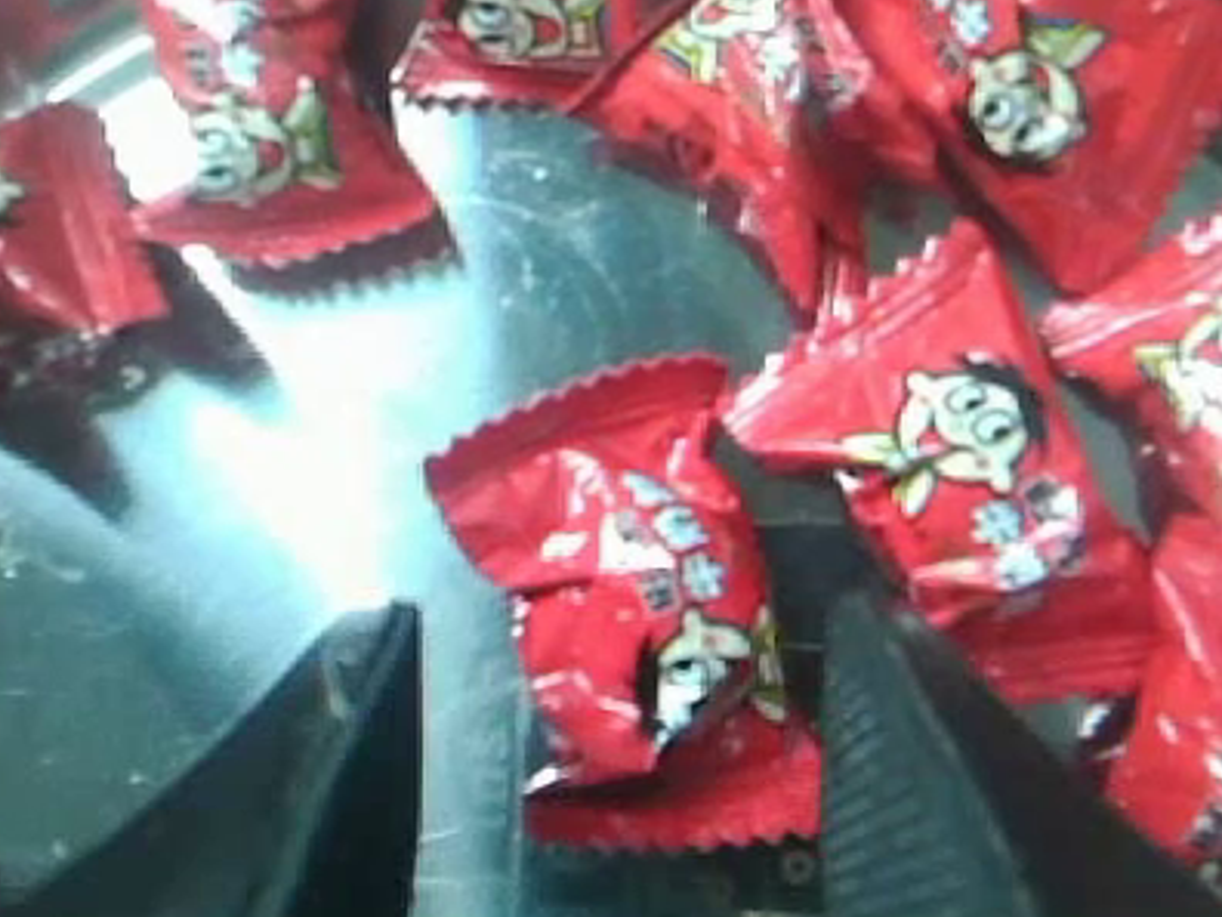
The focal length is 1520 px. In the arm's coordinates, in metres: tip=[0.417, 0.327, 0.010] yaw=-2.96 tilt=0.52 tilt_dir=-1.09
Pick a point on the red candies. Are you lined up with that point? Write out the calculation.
Red candies: at (637, 622)
Where the gripper would land: (642, 694)
Error right in the picture ≈ -0.001 m
Error up in the picture ≈ 0.006 m
Picture right, in the arm's axes = (cos(yaw), sin(yaw)) = (cos(-2.96), sin(-2.96)) = (-0.984, -0.181)
Picture up, in the arm's axes = (-sin(yaw), cos(yaw)) = (0.181, -0.984)
Move = error right × picture right + error up × picture up = -0.001 × (-0.984, -0.181) + 0.006 × (0.181, -0.984) = (0.002, -0.006) m
New position = tip + move = (0.417, 0.327) + (0.002, -0.006) = (0.419, 0.321) m
Distance to move = √(0.002² + (-0.006)²) = 0.006 m
Lined up (within 0.02 m)? 0.006 < 0.02, so yes
